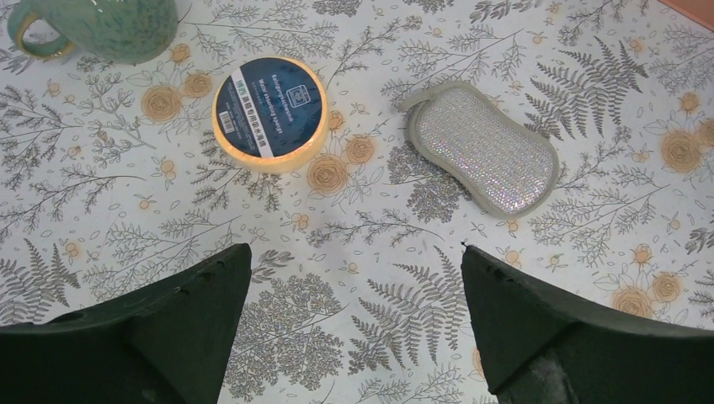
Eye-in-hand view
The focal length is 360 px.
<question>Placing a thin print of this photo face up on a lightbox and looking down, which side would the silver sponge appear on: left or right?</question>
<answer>Right.</answer>
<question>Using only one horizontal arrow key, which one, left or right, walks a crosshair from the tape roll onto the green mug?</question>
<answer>Left.</answer>
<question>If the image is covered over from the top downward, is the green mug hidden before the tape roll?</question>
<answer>Yes.</answer>
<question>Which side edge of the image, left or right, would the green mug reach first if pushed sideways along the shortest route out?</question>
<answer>Left.</answer>
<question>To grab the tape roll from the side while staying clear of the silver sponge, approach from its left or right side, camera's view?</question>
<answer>Left.</answer>
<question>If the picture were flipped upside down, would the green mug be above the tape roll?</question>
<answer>No.</answer>
